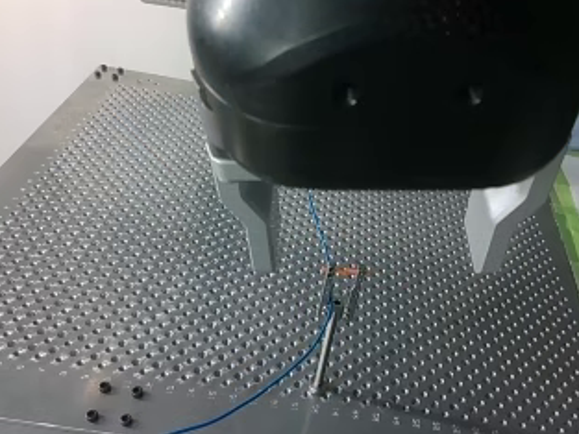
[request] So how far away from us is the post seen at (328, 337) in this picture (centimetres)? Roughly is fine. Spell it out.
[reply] Fifty-one centimetres.
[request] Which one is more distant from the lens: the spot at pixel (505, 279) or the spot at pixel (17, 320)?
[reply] The spot at pixel (505, 279).
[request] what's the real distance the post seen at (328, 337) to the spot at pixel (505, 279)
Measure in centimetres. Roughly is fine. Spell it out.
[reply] Thirty-three centimetres.
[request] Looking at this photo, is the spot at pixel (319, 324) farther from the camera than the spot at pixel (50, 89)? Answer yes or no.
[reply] No.
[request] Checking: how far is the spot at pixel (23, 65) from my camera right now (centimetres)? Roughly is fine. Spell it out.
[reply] One hundred sixty-three centimetres.
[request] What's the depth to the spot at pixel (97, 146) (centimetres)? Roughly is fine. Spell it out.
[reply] Eighty-six centimetres.
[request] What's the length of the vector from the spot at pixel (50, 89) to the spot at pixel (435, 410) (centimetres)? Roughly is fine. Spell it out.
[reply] One hundred fifty centimetres.
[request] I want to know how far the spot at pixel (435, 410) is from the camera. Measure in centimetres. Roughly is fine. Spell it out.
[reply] Fifty-five centimetres.
